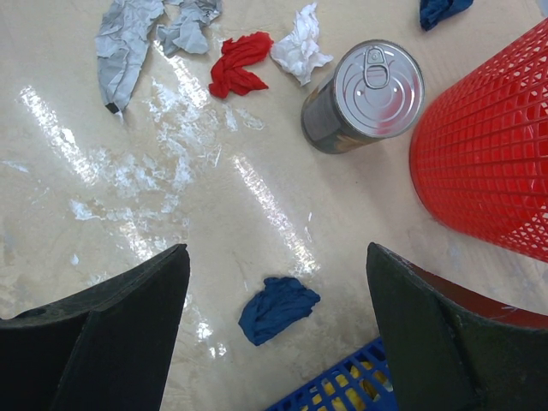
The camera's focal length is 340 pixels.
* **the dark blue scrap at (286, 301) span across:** 0.046 m
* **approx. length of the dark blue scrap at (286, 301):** 0.075 m
